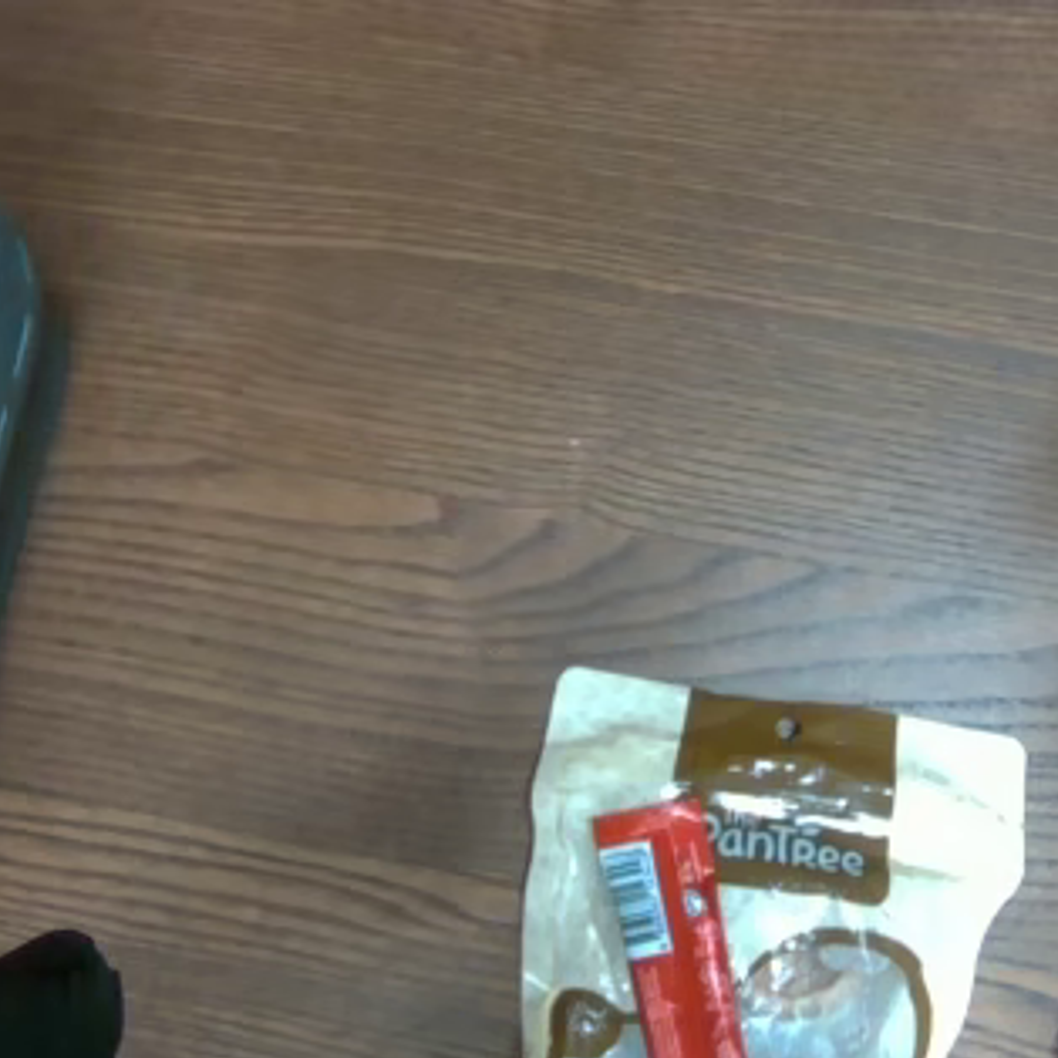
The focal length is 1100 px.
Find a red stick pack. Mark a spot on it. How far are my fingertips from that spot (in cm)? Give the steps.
Where the fingertips would meet: pixel (667, 997), depth: about 9.5 cm
Red stick pack: pixel (692, 1015), depth: about 31.4 cm
Ahead = object depth - fingertip depth = 31.4 - 9.5 = 21.9 cm
Right of the fingertips: about 0.5 cm
Down from the fingertips: about 8.3 cm
Total distance = sqrt(ahead^2 + right^2 + down^2) = sqrt(21.9^2 + 0.5^2 + 8.3^2) = 23.4 cm
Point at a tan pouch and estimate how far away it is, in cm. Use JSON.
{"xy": [759, 945], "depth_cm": 32.5}
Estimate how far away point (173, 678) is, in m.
0.363
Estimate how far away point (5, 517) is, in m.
0.358
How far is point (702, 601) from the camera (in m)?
0.371
